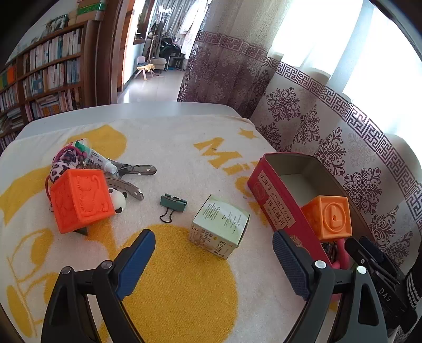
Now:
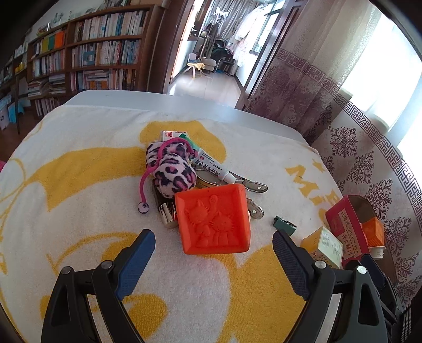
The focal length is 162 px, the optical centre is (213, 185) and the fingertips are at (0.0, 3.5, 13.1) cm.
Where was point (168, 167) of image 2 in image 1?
[52, 171]
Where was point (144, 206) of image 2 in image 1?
[51, 206]
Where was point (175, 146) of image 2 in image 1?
[64, 154]
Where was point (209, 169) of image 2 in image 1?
[95, 164]
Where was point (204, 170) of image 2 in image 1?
[93, 166]
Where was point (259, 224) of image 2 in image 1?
[144, 206]
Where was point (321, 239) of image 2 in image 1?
[202, 210]
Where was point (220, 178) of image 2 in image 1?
[103, 169]
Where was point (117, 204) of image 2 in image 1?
[40, 209]
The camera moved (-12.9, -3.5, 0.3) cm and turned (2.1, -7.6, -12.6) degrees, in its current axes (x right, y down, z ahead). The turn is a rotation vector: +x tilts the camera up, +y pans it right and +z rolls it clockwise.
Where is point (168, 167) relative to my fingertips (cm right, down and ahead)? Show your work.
In image 1: (52, 171)
Lens distortion: too large to triangulate
Depth ~ 14.8 cm
Right of the camera ~ -4.3 cm
Down from the camera ~ -1.7 cm
Offset = (right, down, depth) - fingertips = (-4.3, -1.7, 14.8) - (0.0, 3.5, 13.1) = (-4.3, -5.2, 1.7) cm
If I closed now, would that point be between the fingertips? no
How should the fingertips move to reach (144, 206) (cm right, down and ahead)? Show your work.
In image 1: (51, 206)
Lens distortion: too large to triangulate
Depth ~ 16.3 cm
Right of the camera ~ -7.4 cm
Down from the camera ~ 2.3 cm
Offset = (right, down, depth) - fingertips = (-7.4, 2.3, 16.3) - (0.0, 3.5, 13.1) = (-7.4, -1.2, 3.2) cm
If I closed now, would that point be between the fingertips? no
